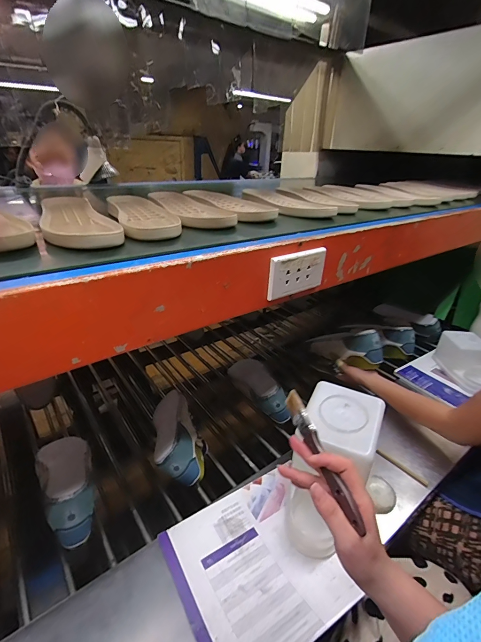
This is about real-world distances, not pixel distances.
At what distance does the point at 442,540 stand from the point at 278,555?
1.207 ft

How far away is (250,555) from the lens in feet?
1.771

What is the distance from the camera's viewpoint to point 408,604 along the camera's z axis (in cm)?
33.0

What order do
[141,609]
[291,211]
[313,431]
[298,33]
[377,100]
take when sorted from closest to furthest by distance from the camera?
[313,431] → [141,609] → [291,211] → [377,100] → [298,33]

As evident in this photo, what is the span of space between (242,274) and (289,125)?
1.230 m

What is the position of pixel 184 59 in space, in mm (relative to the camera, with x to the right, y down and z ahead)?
(-193, -900, 1122)

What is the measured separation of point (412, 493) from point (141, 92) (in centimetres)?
127.9

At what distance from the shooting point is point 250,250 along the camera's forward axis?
0.468 m

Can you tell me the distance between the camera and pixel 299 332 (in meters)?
1.446

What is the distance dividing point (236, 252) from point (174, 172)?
7.751ft

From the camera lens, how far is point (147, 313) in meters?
0.404

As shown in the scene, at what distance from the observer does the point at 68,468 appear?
607mm

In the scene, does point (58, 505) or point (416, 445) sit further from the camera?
point (416, 445)

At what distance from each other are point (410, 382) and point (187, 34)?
4.288 feet

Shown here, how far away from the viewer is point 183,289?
16.66 inches

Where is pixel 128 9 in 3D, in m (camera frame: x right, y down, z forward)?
(-0.312, -0.864, 0.903)

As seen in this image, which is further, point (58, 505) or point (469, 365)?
point (469, 365)

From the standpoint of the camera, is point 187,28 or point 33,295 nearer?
point 33,295

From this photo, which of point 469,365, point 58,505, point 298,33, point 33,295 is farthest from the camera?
point 298,33

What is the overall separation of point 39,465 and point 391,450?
0.743m

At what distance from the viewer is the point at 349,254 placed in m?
0.622

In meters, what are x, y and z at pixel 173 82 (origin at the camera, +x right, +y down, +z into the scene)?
(-0.244, -0.868, 1.186)

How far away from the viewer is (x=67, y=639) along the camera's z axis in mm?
438
